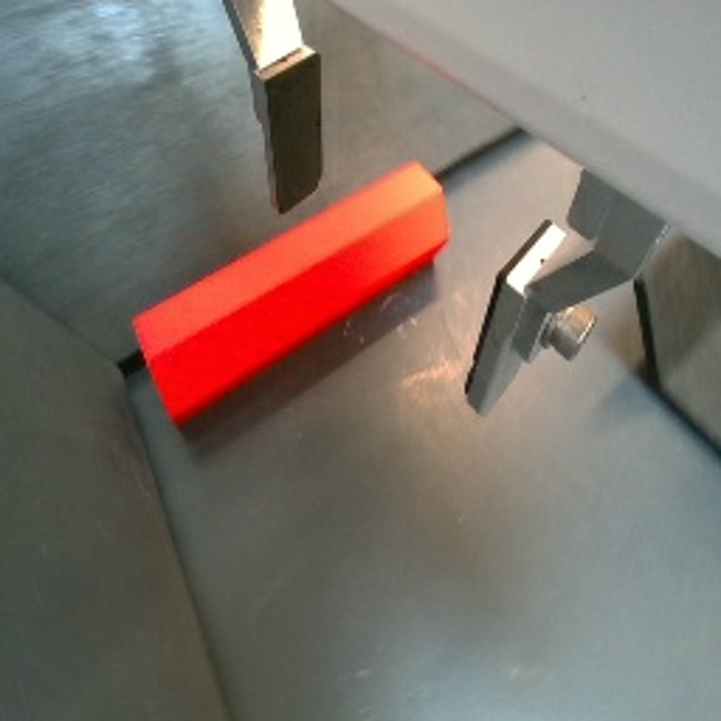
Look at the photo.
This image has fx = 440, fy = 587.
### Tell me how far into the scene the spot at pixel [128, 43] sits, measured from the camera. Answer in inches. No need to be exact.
The distance from the camera to the spot at pixel [128, 43] is 8 in.

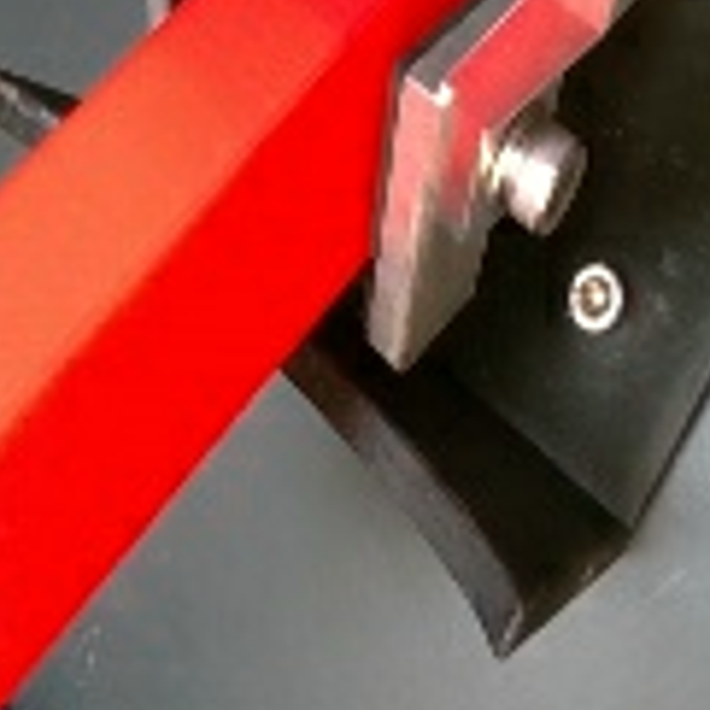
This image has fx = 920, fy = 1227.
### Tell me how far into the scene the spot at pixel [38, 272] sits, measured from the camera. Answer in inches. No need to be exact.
The distance from the camera to the spot at pixel [38, 272] is 4 in.

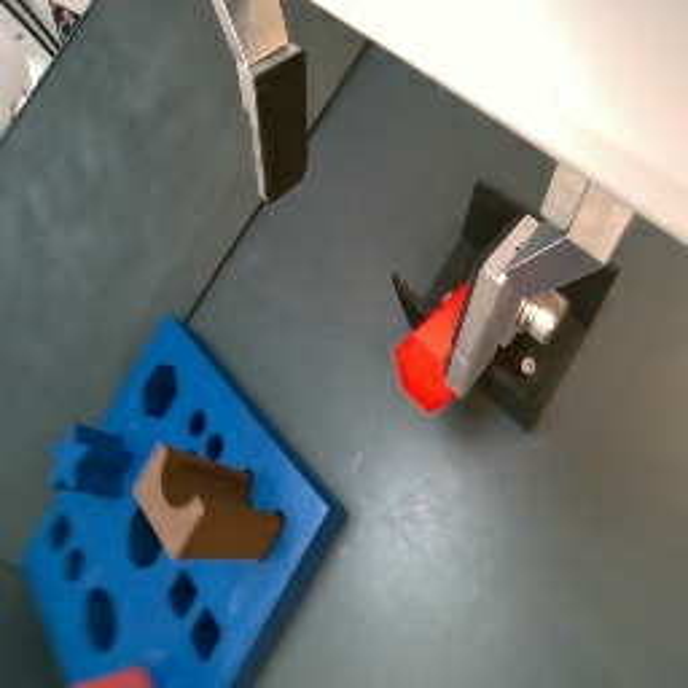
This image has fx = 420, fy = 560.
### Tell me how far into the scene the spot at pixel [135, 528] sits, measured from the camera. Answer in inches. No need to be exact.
The distance from the camera to the spot at pixel [135, 528] is 15 in.

